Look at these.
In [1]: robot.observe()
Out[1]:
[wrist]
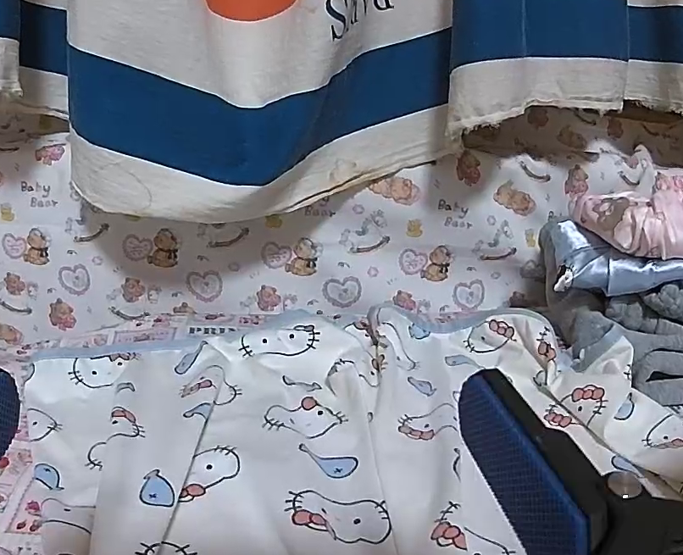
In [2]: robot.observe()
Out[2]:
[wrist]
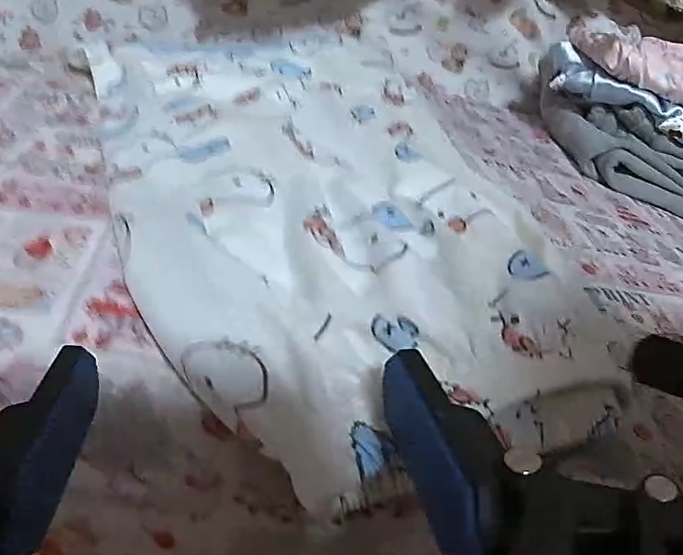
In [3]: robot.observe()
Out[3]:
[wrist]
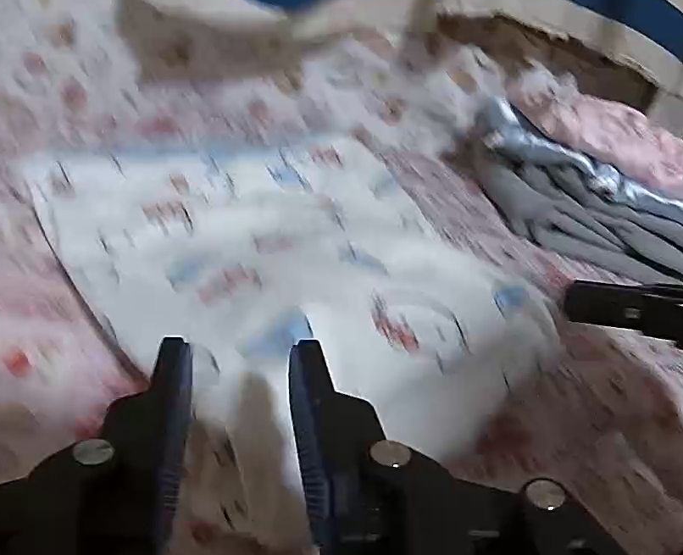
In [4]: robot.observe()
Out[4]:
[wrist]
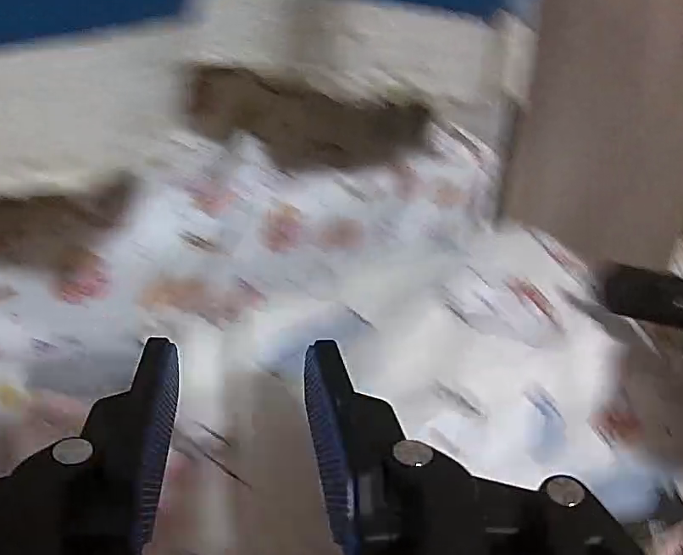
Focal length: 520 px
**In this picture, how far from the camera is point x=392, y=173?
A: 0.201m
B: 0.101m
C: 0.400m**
C

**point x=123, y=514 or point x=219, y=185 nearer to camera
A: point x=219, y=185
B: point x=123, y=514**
B

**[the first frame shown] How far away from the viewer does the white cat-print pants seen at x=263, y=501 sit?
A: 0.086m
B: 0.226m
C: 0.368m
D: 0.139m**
B

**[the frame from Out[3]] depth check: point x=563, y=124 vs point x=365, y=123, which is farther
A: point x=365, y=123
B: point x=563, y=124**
A

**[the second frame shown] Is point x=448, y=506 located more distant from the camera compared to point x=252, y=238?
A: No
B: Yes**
A

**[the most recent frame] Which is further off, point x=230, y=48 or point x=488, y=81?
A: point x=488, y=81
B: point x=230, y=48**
A

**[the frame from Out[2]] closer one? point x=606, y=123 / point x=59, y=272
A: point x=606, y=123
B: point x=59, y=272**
B

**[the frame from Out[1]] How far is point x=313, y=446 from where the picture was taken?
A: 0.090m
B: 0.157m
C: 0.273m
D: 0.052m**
C

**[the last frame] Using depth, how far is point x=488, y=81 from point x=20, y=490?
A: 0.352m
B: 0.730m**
A

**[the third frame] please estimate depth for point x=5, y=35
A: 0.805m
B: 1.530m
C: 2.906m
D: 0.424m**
D

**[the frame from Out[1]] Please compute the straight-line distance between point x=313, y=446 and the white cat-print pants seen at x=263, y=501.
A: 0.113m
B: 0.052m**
B

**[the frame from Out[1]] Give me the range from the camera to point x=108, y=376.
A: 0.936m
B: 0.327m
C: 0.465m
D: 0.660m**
B

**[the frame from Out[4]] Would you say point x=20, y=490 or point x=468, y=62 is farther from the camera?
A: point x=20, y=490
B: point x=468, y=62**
B

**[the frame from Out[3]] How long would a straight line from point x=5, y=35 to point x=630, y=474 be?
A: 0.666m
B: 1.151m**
A

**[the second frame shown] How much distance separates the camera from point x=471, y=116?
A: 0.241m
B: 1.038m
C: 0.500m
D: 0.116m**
C

